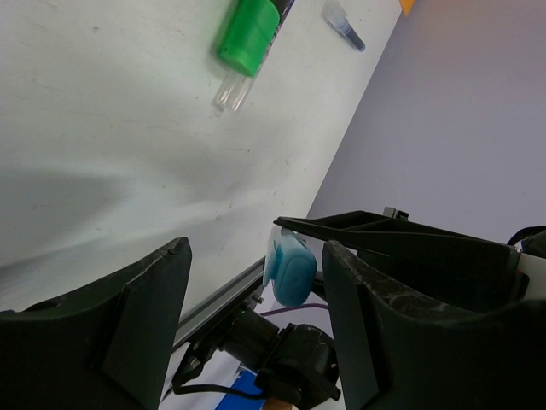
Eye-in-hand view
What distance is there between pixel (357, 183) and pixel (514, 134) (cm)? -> roughly 25.3cm
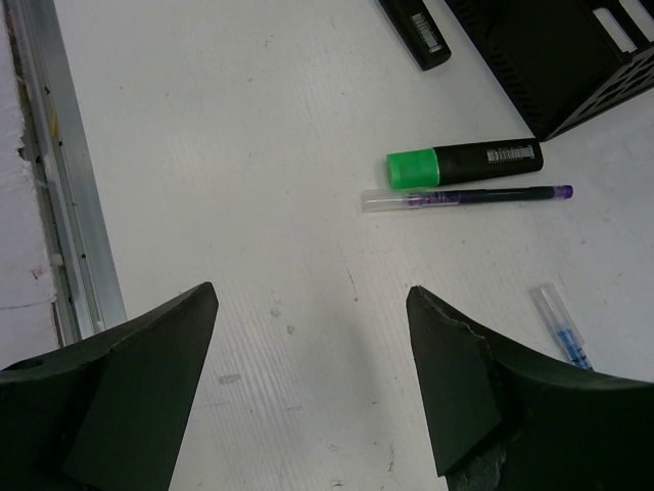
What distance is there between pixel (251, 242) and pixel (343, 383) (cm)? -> roughly 11.3cm
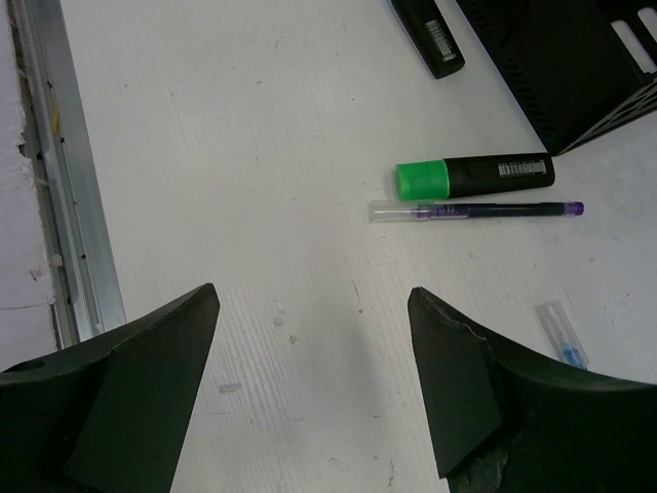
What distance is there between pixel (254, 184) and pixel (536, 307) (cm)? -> roughly 20.9cm
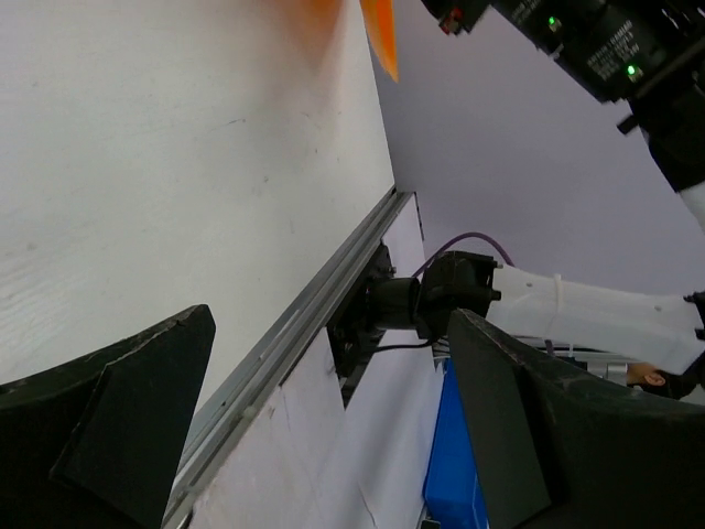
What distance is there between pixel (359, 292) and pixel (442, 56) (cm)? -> roughly 37.7cm
